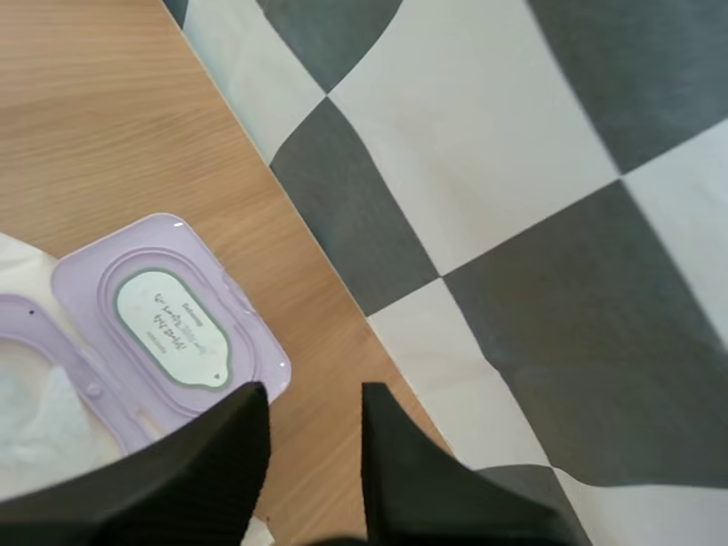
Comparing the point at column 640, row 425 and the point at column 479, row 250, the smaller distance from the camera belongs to the point at column 640, row 425.
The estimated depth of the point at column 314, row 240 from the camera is 368 millimeters.
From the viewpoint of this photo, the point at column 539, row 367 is 270 millimeters away.
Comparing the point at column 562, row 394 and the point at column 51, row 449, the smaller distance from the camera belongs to the point at column 51, row 449.
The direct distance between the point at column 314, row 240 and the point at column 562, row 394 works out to 217 millimeters.
